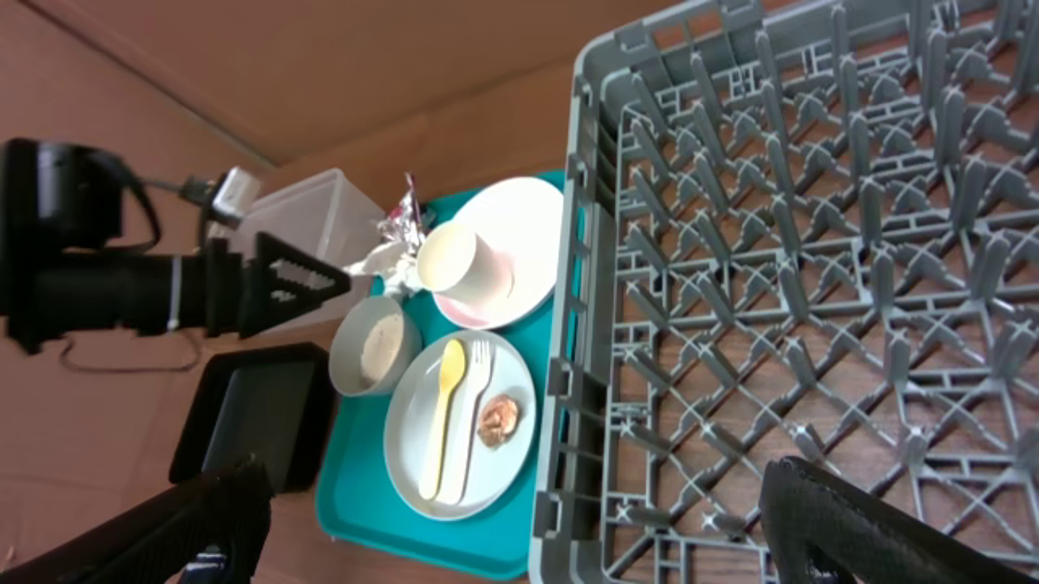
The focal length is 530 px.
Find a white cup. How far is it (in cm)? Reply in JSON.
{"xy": [463, 273], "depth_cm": 50.1}
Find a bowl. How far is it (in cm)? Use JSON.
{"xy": [377, 343], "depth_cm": 64.3}
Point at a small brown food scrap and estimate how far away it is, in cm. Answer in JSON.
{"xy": [499, 416], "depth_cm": 49.6}
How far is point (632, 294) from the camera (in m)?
0.40
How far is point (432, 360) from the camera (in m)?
0.58
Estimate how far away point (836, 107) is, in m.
0.45
